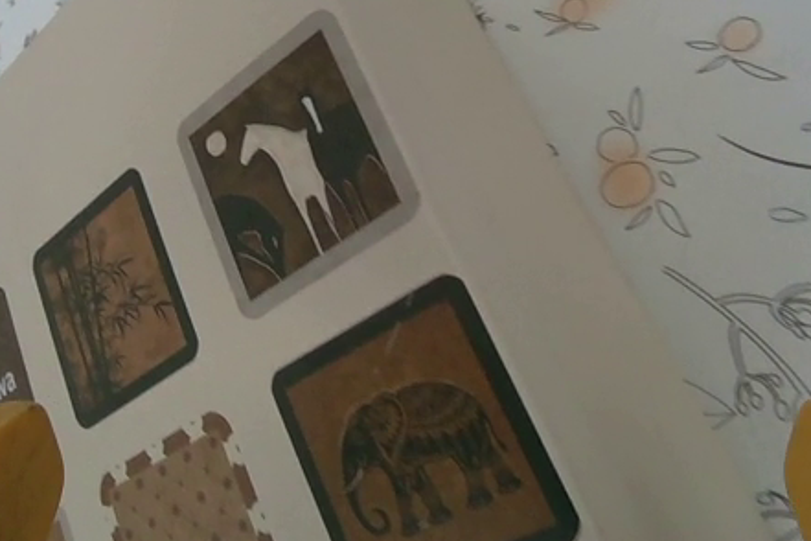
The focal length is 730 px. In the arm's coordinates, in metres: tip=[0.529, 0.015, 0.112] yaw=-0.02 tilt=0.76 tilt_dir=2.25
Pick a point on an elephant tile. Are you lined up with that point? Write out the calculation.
Elephant tile: pixel (427, 442)
Spot straight below the gripper: (459, 421)
Gap right in the image ≈ -0.006 m
Gap up in the image ≈ -0.004 m
Image right, in the arm's axes = (cos(yaw), sin(yaw)) = (cos(-0.02), sin(-0.02)) = (1.000, -0.020)
Image up, in the arm's axes = (-sin(yaw), cos(yaw)) = (0.020, 1.000)
Move = gap right × image right + gap up × image up = -0.006 × (1.000, -0.020) + (-0.004) × (0.020, 1.000) = (-0.006, -0.004) m
Target = tip + move = (0.529, 0.015) + (-0.006, -0.004) = (0.523, 0.011) m
Distance to move = √((-0.006)² + (-0.004)²) = 0.007 m
Lined up (within 0.02 m)? 0.007 < 0.02, so yes
